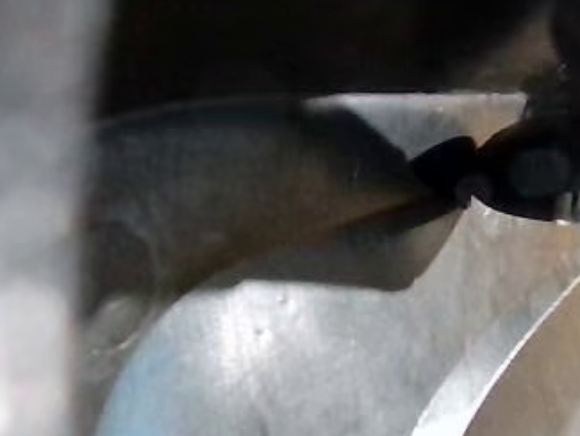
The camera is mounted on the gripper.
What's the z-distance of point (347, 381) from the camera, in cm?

11.2 centimeters.

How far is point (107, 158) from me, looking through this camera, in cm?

9.6 centimeters.

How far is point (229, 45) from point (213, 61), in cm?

0.4 centimeters.

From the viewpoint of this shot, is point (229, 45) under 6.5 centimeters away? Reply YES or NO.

NO.

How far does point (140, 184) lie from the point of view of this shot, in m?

0.098 meters.

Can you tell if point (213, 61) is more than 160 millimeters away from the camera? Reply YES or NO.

NO.

